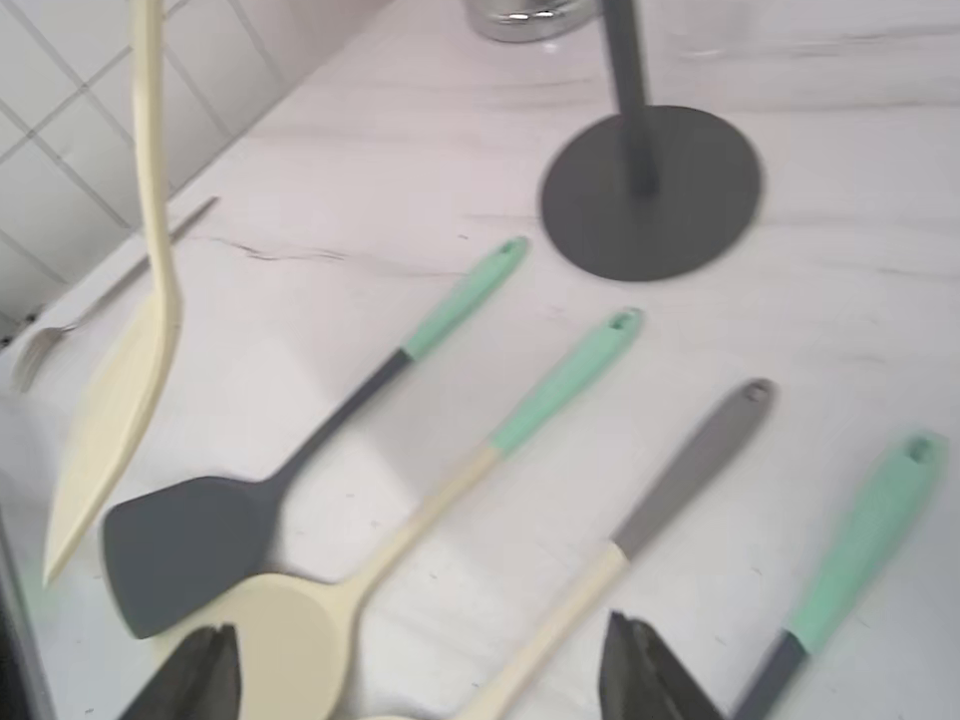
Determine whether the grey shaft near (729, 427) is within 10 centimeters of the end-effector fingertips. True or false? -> false
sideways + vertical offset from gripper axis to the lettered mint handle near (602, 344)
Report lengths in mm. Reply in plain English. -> The sideways and vertical offset from the gripper's axis to the lettered mint handle near (602, 344) is 109 millimeters right and 120 millimeters down.
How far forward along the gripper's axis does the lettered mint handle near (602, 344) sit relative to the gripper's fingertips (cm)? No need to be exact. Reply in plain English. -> The gripper's remaining advance to be level with the lettered mint handle near (602, 344) is 28 centimeters.
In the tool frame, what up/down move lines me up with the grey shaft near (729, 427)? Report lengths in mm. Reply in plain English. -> The up/down move of the end effector in its own frame that lines it up with the grey shaft near (729, 427) is 130 millimeters down.
